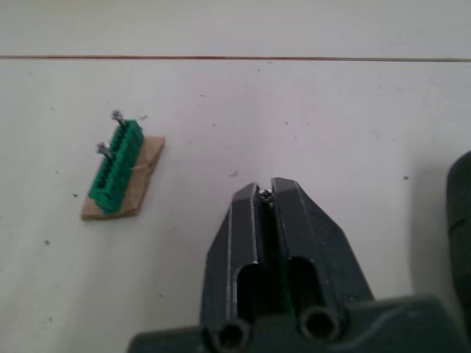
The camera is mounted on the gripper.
> Let's figure out how wide the green terminal block @ (112, 179) is. Report lengths in millimetres. Leave out the unit.
12
> Length of the green terminal block @ (112, 179) (longest side)? Report lengths in millimetres. Leave out the unit.
42
